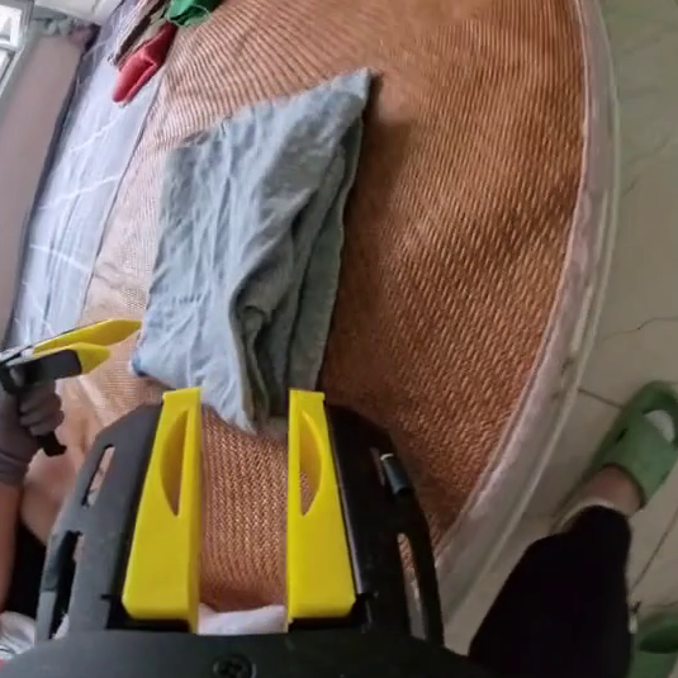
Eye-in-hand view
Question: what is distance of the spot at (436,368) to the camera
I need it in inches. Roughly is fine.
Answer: 8

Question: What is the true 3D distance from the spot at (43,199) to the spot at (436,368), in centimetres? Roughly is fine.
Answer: 219

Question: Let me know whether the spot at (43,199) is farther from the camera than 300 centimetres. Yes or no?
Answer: No.

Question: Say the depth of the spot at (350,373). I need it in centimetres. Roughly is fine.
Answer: 23

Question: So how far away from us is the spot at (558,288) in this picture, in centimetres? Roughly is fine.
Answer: 18

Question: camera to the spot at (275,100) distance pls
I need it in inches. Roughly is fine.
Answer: 13

